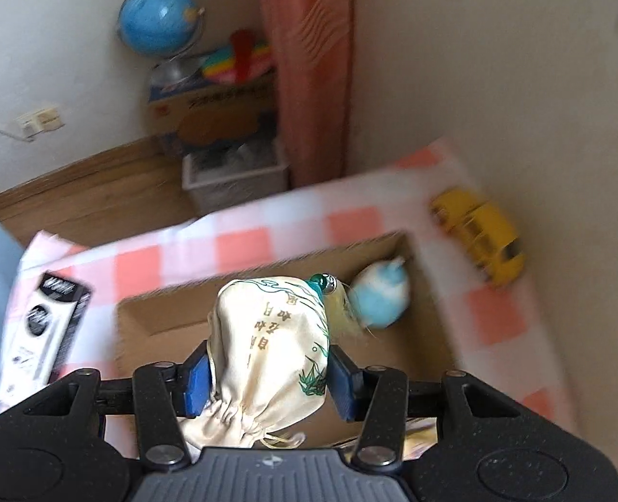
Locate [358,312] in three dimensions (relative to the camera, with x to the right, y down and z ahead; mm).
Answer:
(38, 46, 269)

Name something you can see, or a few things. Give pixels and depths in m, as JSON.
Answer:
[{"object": "cardboard box", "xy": [149, 318], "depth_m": 0.265}, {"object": "cream drawstring pouch", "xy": [270, 352], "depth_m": 0.117}]

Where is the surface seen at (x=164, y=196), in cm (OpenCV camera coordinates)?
(-46.5, -18.2, 109.2)

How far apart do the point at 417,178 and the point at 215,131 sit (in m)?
0.679

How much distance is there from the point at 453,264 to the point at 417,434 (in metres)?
0.180

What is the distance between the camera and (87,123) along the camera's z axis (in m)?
0.980

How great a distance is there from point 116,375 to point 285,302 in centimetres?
24.7

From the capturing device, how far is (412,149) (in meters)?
0.541

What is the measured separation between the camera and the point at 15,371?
256mm

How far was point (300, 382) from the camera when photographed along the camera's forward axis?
4.69 inches

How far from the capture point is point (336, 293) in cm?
27.8

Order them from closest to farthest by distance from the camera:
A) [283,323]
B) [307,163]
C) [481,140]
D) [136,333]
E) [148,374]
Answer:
[148,374] → [283,323] → [136,333] → [481,140] → [307,163]

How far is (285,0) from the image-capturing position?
0.516 m

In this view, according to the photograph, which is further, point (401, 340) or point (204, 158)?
point (204, 158)

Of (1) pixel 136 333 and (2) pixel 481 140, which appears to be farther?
(2) pixel 481 140

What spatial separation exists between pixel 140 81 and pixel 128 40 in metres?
0.271

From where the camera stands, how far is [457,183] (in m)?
0.388

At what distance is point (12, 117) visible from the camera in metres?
0.831
